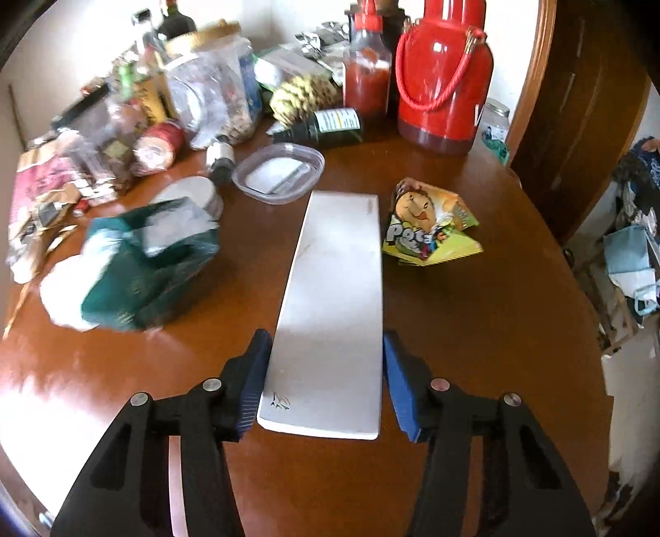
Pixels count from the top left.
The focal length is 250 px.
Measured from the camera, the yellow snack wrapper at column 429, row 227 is 16.2 cm away.
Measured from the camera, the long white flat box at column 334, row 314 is 11.6 cm away.
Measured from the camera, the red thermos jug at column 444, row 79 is 17.3 cm away.
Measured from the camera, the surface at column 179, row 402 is 6.8 cm away.
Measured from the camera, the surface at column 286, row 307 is 11.9 cm away.
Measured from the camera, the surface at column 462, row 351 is 12.7 cm away.
